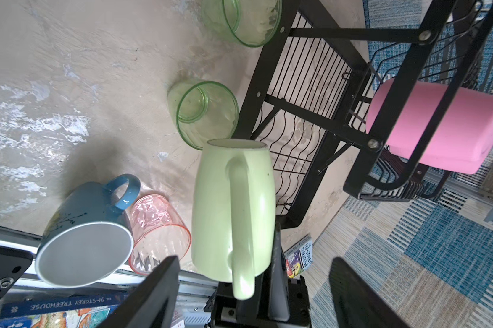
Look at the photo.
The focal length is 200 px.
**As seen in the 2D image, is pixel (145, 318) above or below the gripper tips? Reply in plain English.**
Pixel (145, 318) appears below the gripper tips in the 2D image.

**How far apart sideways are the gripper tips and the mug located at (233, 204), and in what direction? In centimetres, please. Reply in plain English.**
In the left-right direction, the mug located at (233, 204) is displaced from the claw by 1.6 centimetres to the left.

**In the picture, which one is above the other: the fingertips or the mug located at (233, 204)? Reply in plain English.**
The mug located at (233, 204) appears above the fingertips in the picture.

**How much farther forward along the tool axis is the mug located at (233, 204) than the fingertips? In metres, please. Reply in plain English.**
In the pointing direction, the distance still to close between the jaws and the mug located at (233, 204) is 0.046 metres.

